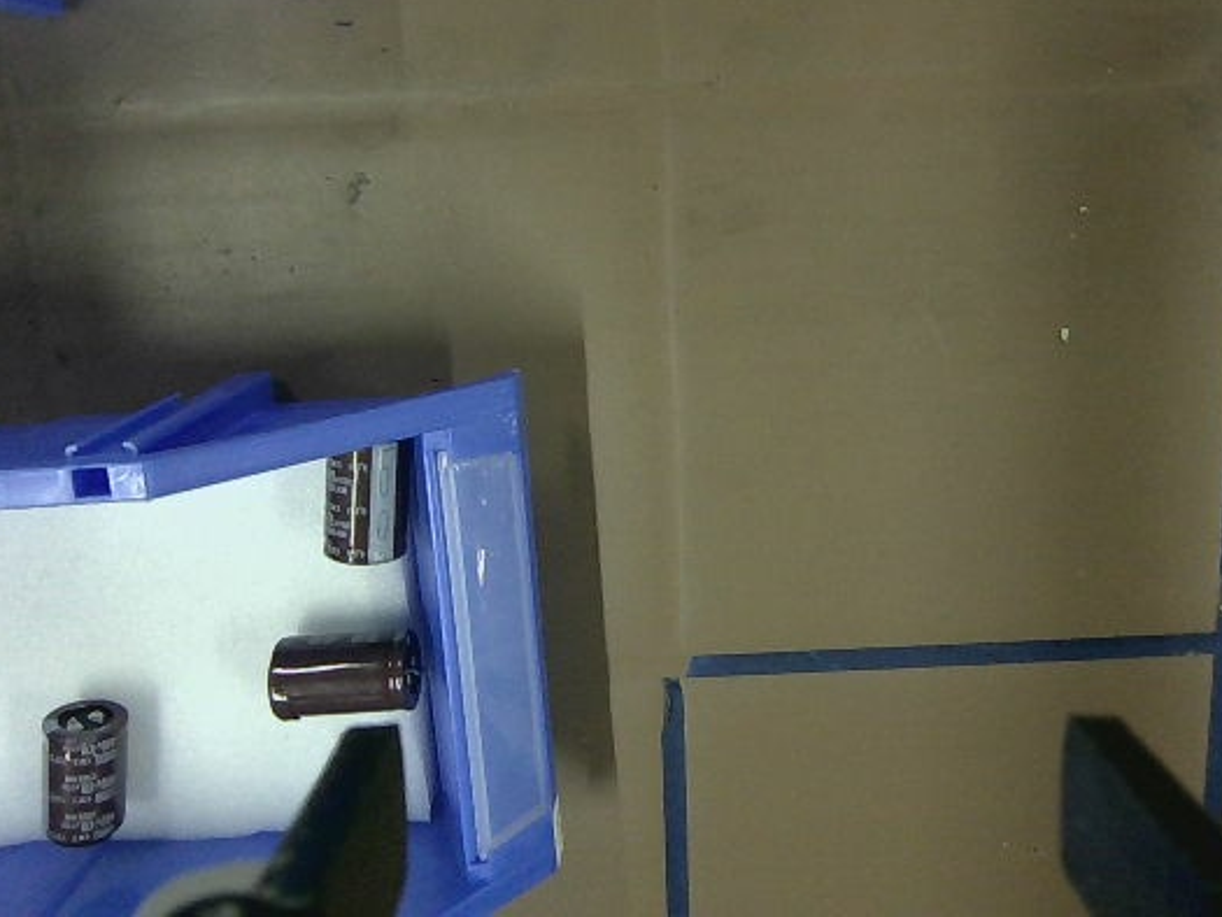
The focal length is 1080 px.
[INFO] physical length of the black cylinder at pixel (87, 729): 5 cm
